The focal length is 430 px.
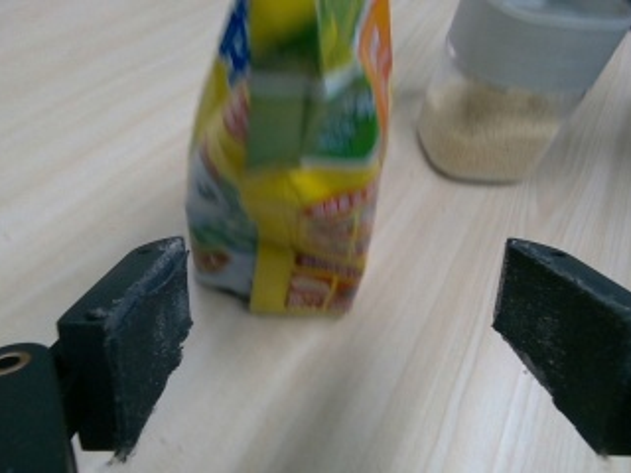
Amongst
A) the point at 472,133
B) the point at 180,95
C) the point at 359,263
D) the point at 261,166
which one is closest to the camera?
the point at 261,166

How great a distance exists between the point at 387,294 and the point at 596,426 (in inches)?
5.53

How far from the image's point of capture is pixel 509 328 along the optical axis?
0.308 feet

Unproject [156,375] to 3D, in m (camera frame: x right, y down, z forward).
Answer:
(-0.030, 0.027, 0.081)

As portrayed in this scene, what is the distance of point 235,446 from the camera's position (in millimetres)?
160

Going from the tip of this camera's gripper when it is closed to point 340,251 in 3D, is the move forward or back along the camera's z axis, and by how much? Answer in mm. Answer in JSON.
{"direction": "forward", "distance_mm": 36}

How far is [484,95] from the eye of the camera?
0.232 meters

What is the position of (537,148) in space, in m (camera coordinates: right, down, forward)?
(0.131, -0.052, 0.254)

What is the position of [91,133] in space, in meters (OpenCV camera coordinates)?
(-0.140, -0.065, 0.264)

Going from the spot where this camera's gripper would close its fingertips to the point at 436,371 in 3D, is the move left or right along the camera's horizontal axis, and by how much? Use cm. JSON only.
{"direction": "right", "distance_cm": 4.6}

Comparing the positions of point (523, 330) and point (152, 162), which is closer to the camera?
point (523, 330)

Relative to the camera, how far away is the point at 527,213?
0.858 ft

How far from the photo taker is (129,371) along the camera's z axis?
0.069 meters

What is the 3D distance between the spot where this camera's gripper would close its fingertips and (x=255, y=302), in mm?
81

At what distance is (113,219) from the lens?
0.727ft

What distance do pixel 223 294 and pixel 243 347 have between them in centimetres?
2.9

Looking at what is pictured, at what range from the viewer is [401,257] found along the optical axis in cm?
22.8

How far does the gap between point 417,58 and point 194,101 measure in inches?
7.87

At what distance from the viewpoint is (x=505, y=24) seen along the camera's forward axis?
202 mm

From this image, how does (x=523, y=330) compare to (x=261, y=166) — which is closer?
(x=523, y=330)

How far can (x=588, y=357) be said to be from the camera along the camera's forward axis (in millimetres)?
74

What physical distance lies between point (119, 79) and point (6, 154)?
0.320ft

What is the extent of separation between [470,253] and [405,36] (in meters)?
0.257

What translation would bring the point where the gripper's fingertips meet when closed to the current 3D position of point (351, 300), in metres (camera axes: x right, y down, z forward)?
(0.009, 0.020, 0.073)

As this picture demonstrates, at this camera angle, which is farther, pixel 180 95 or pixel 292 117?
pixel 180 95

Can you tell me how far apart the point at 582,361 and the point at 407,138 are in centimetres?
23.9

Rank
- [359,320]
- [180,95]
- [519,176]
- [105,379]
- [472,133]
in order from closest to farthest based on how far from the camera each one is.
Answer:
1. [105,379]
2. [359,320]
3. [472,133]
4. [519,176]
5. [180,95]
